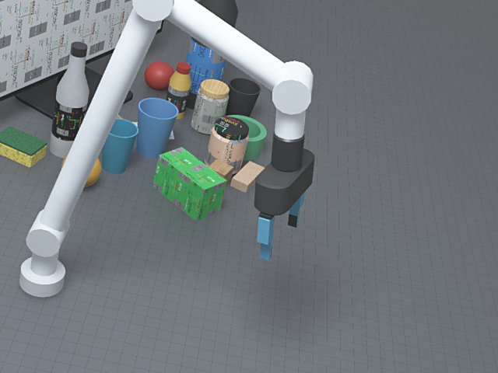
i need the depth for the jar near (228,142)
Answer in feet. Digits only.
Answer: 6.1
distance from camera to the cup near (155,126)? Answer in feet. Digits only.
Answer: 6.0
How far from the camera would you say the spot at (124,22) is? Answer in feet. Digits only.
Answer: 6.7
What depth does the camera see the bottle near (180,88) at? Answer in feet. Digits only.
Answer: 6.6
